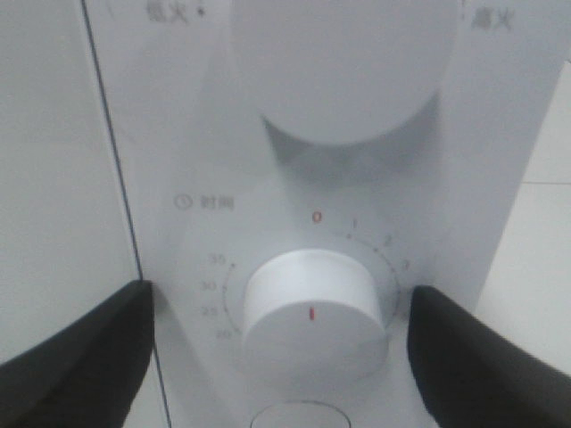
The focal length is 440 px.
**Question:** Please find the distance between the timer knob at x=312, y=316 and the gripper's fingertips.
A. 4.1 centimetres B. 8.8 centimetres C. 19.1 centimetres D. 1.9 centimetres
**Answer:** D

